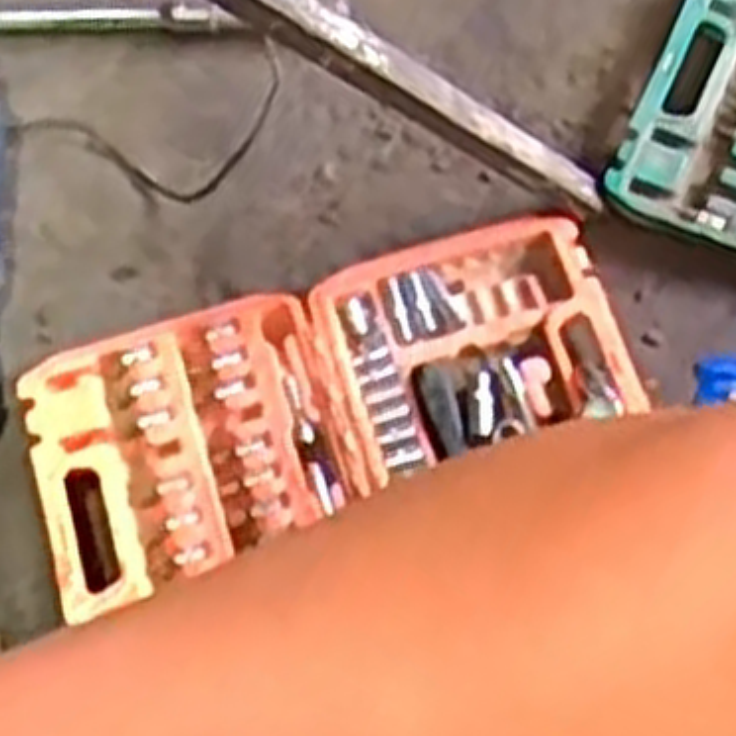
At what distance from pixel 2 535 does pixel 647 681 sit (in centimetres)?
79.0

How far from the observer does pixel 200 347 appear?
42.29 inches

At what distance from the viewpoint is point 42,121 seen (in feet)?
3.842

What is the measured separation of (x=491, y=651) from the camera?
32.4 centimetres

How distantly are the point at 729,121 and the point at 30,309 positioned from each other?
51.5 cm

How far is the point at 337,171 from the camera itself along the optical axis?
1.165 m

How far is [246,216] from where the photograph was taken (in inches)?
45.55

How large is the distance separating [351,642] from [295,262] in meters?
0.828

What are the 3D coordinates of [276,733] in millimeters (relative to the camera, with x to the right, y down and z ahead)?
(-19, 76, 339)

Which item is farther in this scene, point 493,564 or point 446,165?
point 446,165

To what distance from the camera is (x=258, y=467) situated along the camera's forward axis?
1.041 m

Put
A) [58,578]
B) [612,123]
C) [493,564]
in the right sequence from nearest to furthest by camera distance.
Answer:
[493,564], [58,578], [612,123]

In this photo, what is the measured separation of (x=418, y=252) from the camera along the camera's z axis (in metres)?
1.110

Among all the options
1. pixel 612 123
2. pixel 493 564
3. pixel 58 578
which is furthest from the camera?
pixel 612 123

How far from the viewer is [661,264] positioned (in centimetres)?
108.0

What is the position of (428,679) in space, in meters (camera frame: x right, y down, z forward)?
(0.013, 0.064, 0.329)

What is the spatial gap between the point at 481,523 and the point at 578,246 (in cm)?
78.1

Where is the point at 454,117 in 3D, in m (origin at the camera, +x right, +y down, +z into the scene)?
(0.053, -0.156, 0.973)

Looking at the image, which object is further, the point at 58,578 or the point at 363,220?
the point at 363,220

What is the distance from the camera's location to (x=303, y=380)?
1058 mm

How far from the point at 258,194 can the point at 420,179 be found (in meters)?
0.120

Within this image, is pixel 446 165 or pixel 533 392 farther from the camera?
pixel 446 165

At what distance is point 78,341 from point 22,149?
0.158m
